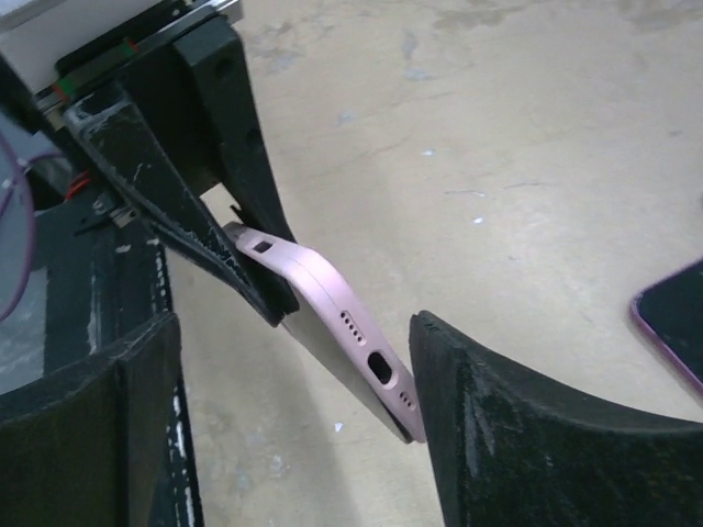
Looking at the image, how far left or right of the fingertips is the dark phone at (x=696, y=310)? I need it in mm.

212 mm to the right.

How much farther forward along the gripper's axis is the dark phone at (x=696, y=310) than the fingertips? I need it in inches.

2.3 in.

